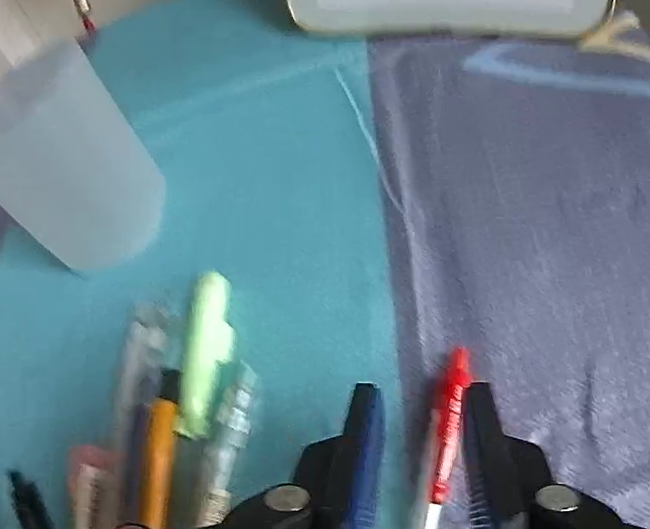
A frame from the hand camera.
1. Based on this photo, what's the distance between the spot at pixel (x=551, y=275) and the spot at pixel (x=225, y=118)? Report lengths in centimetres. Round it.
20
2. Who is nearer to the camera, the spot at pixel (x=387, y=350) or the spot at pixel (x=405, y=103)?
spot at pixel (x=387, y=350)
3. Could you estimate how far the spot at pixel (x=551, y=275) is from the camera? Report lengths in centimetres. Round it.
18
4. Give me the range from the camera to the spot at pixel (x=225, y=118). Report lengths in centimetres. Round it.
28
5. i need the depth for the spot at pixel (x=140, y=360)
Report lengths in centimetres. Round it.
20
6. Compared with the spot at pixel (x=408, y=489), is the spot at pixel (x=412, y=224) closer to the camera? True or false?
False
